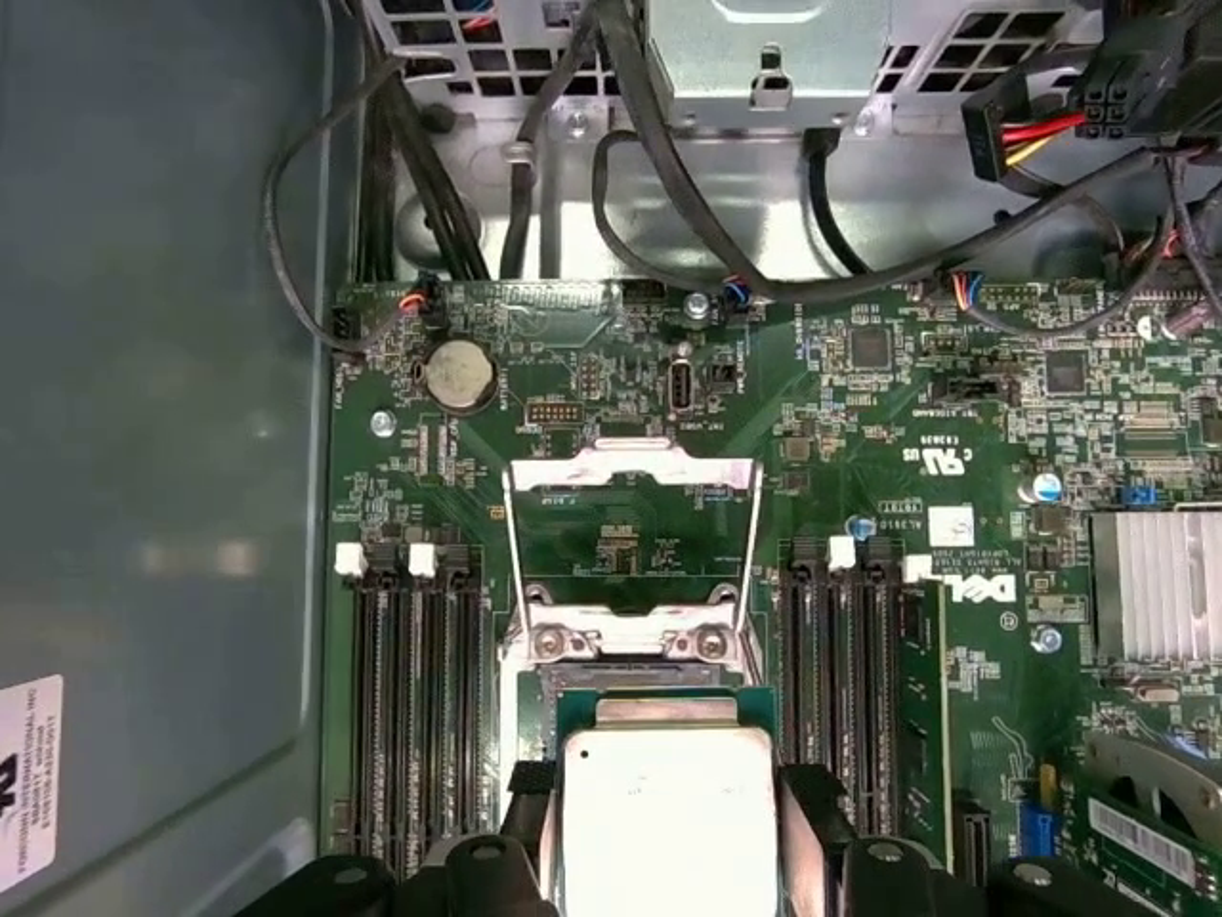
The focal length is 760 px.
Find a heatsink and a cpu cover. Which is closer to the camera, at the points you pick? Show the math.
Heatsink: at (1156, 583), depth: about 21.0 cm
Cpu cover: at (631, 465), depth: about 17.7 cm
Compare the depths: 17.7 < 21.0
Closer: cpu cover
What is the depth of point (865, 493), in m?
0.223
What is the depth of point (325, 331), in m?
0.226
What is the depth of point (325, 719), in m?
0.219
